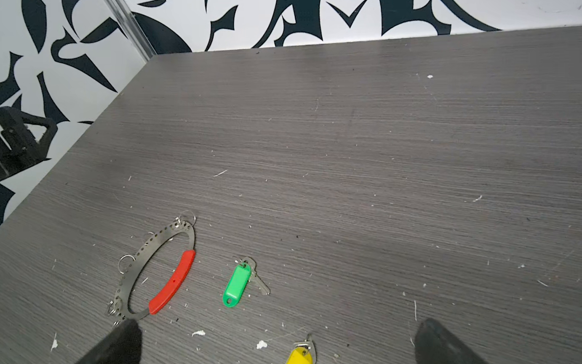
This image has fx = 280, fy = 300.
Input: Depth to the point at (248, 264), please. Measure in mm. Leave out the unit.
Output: 345
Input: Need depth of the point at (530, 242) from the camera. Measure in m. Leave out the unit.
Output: 0.284
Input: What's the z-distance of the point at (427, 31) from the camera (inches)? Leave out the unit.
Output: 20.9
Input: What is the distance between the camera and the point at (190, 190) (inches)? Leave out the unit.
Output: 17.6
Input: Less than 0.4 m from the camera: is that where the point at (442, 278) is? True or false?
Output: True.
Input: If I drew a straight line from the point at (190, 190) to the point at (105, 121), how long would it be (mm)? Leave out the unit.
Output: 374
